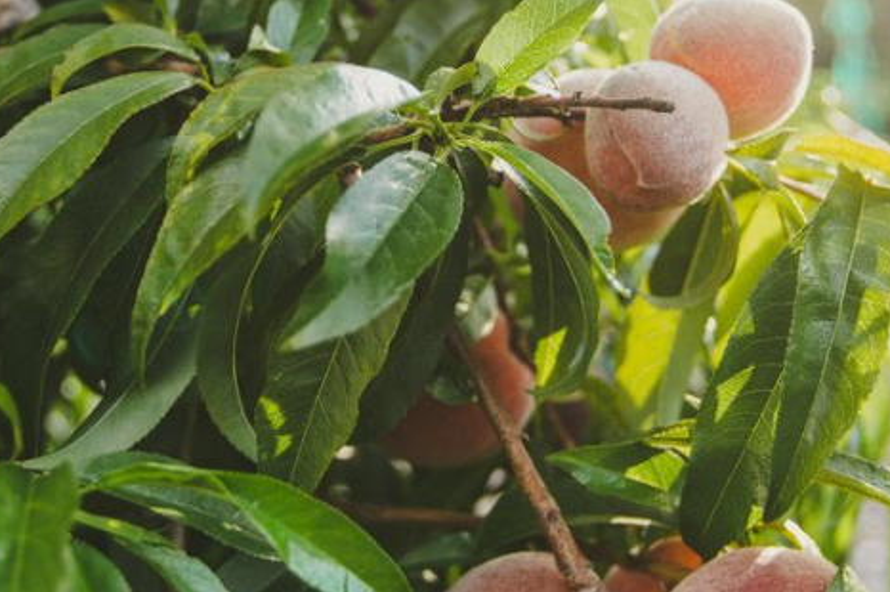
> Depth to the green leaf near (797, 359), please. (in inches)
18.0in
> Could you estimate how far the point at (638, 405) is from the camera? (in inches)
24.1in
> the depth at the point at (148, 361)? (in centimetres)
47.4cm
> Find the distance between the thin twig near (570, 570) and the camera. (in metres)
0.496m
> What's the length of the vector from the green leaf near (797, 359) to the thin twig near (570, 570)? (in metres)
0.089m
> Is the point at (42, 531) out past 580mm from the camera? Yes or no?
no
